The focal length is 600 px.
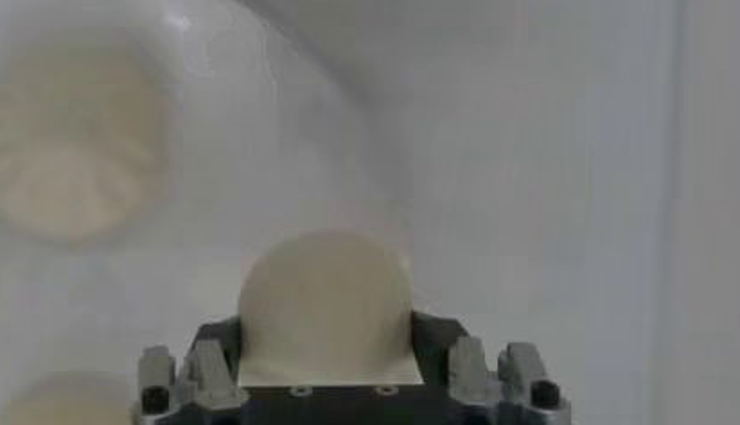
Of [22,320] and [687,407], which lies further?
[687,407]

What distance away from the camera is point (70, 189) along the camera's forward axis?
0.267m

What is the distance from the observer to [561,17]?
38.9 centimetres

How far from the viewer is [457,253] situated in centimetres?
36.8

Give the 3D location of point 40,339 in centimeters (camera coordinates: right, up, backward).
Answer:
(-15.5, -6.0, -26.6)

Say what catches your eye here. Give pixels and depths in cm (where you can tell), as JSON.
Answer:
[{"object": "plate", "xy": [264, 88], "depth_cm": 28.5}, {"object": "bun", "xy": [325, 303]}]

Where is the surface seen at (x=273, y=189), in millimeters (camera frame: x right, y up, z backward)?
(-50, 12, -303)

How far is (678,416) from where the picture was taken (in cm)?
41.3

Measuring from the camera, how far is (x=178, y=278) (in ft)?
0.957

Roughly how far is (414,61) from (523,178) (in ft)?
0.342

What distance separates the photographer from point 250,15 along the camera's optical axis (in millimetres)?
297

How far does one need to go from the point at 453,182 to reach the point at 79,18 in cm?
22.2

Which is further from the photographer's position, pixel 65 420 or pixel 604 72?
pixel 604 72

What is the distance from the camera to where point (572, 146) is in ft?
1.314

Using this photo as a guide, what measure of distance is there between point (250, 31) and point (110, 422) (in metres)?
0.202

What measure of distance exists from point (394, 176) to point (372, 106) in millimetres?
42

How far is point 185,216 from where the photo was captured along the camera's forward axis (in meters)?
0.291

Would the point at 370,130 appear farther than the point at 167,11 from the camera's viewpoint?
Yes
